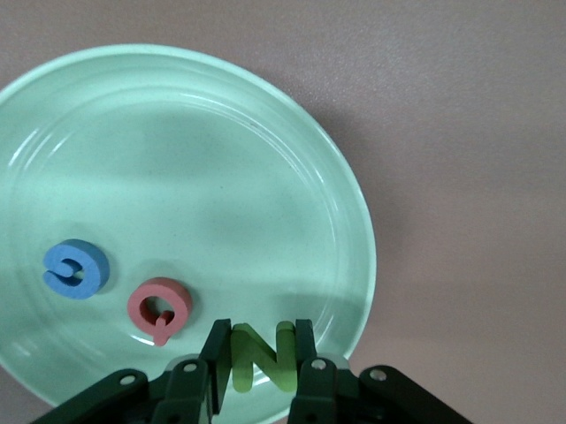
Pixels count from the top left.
the blue letter how wide Answer: About 31 millimeters
Checking: how far is the blue letter from my camera right now? Answer: About 177 millimeters
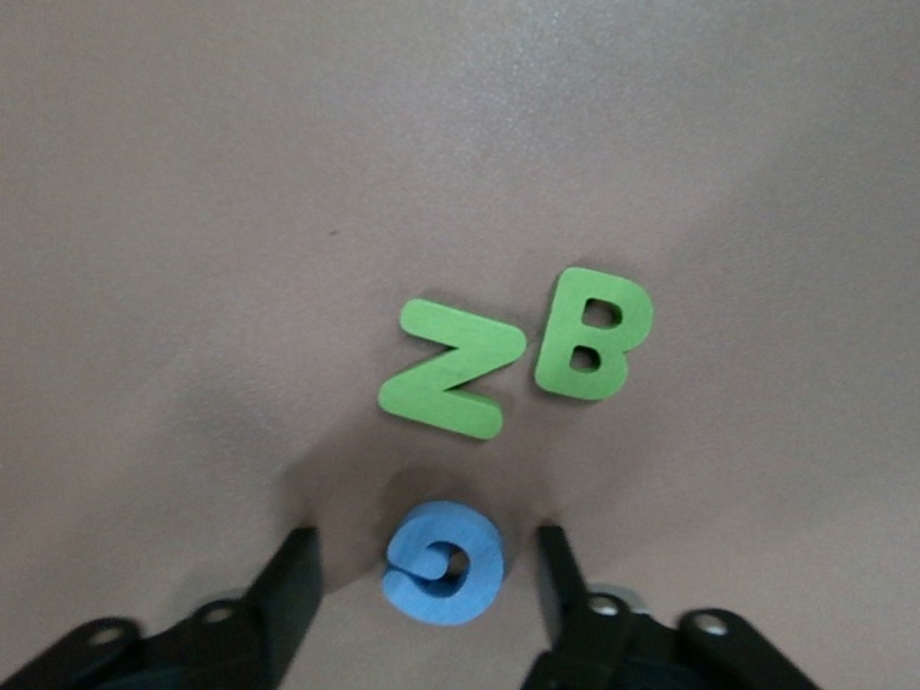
the blue curled letter how wide Answer: About 30 millimeters
Checking: how far is the blue curled letter from my camera right now? Answer: About 143 millimeters
